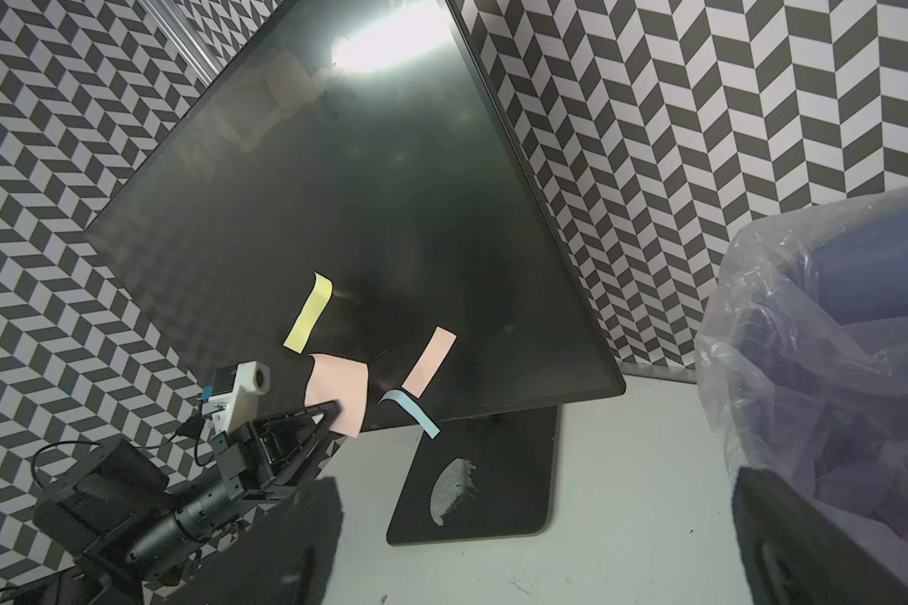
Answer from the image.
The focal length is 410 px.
the monitor position wrt fingertips: 13.1 cm left, 0.4 cm up, 25.3 cm forward.
sideways alignment to the yellow sticky note at (323, 287): 17.4 cm left.
left or right from the jaws to the pink note at (437, 348): Left.
the yellow sticky note at (323, 287) forward distance from tips along the gripper's pointing direction: 27.0 cm.
the pink note at (437, 348) observed depth: 37.0 cm.
